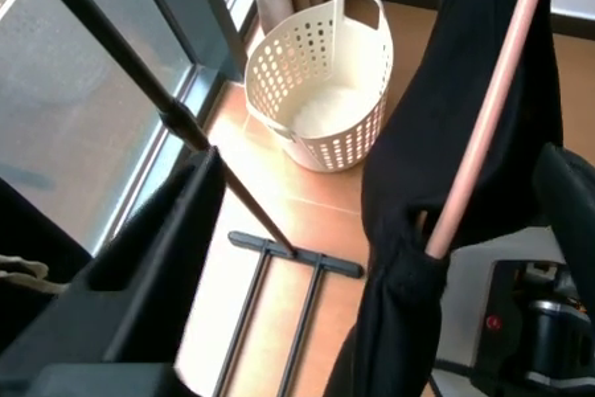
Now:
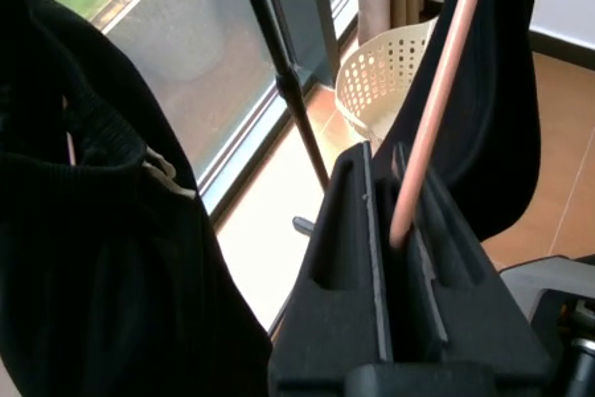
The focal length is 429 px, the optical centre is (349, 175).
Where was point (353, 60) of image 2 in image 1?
[260, 53]
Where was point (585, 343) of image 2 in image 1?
[541, 304]
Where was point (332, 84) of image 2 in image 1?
[242, 80]
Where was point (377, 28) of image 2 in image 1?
[279, 13]
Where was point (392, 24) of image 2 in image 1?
[294, 6]
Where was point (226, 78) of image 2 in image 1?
[120, 95]
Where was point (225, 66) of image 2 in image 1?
[115, 83]
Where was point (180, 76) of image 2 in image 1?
[61, 104]
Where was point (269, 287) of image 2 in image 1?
[217, 313]
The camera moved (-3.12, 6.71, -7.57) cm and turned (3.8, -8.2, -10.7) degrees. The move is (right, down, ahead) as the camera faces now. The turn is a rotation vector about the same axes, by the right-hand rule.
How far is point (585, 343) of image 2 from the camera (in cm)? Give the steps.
Match in image 1: (541, 304)
Lens distortion: small
With the camera's turn undone = (541, 304) rotated by (-3.8, 8.2, 10.7) degrees = (592, 390)
Disparity in y = 390 - 343 = 47 px
Pixels from centre = 390 - 175 = 215 px
Depth = (focal length * move down - pixels from centre * move ahead) / disparity = (429 * 6.71 - 215 * (-7.57)) / 47 = (2878.59 - (-1627.55)) / 47 = 4506.14 / 47 = 95.9 cm
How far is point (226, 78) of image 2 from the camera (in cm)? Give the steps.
Match in image 1: (120, 95)
Lens distortion: small
With the camera's turn undone = (120, 95) rotated by (-3.8, 8.2, 10.7) degrees = (210, 95)
Disparity in y = 95 - 78 = 17 px
Pixels from centre = 95 - 175 = -80 px
Depth = (focal length * move down - pixels from centre * move ahead) / disparity = (429 * 6.71 - (-80) * (-7.57)) / 17 = (2878.59 - 605.6) / 17 = 2272.99 / 17 = 133.7 cm
